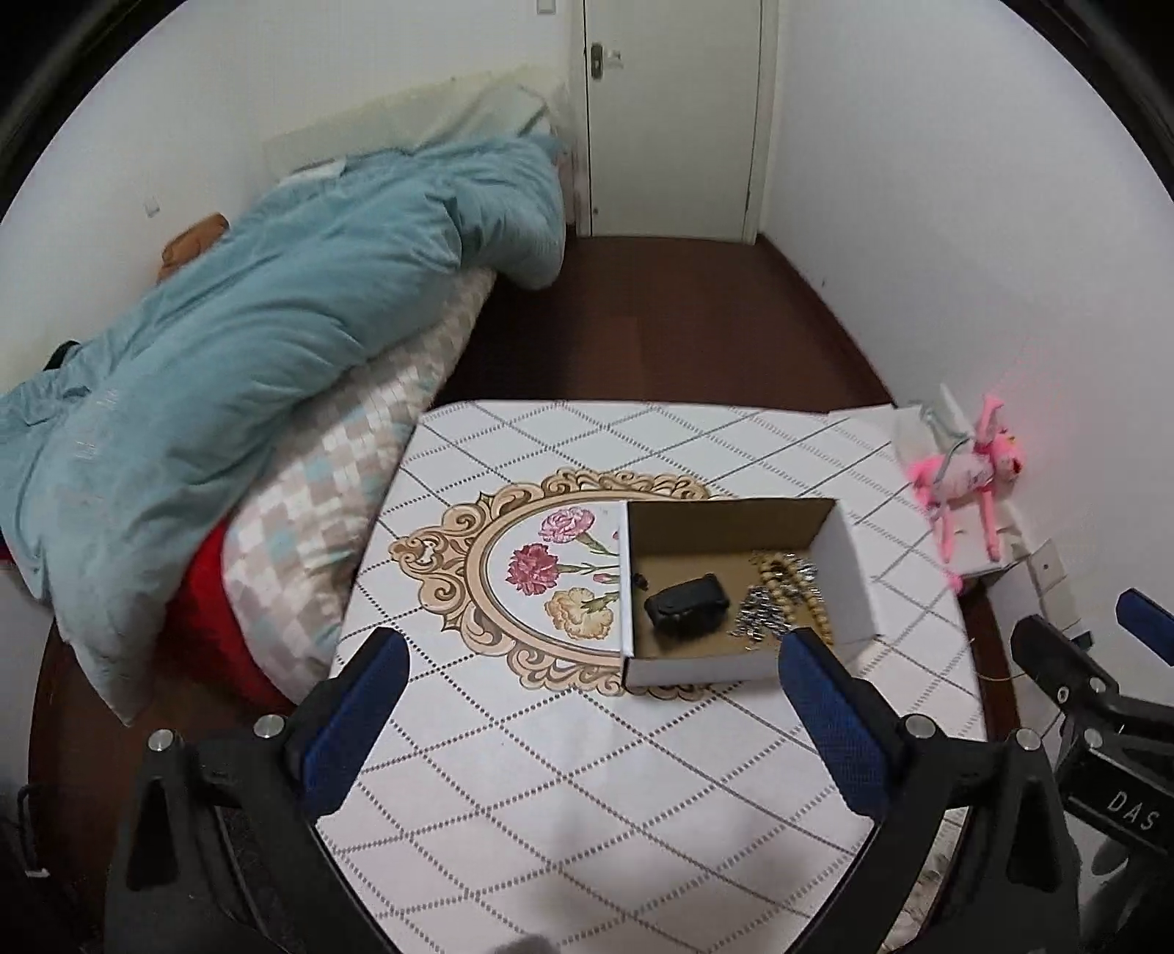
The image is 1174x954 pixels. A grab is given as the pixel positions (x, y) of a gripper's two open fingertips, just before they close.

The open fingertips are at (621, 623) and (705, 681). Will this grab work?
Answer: No

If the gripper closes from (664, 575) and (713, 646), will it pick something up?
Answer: Yes

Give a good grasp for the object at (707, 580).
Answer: [[679, 643], [696, 577]]

